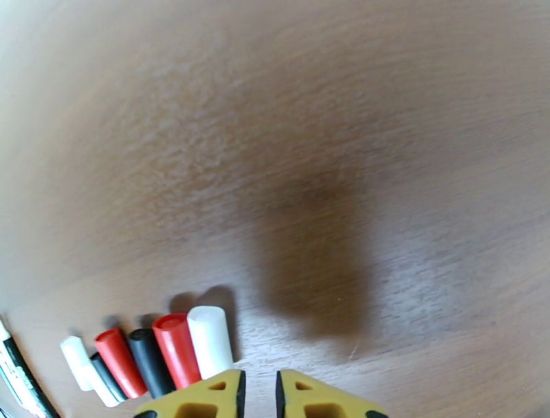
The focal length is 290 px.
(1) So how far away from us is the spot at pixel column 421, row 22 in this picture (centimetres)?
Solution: 7.8 centimetres.
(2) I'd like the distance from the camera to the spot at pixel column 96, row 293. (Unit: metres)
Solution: 0.135 metres.
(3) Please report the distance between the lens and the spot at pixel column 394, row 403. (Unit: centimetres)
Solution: 11.2 centimetres.
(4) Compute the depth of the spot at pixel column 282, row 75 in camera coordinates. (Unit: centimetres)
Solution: 9.6 centimetres.
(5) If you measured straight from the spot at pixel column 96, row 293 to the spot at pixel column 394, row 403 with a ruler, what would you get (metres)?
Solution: 0.166 metres.
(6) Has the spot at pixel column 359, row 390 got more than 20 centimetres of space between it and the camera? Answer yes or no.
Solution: No.
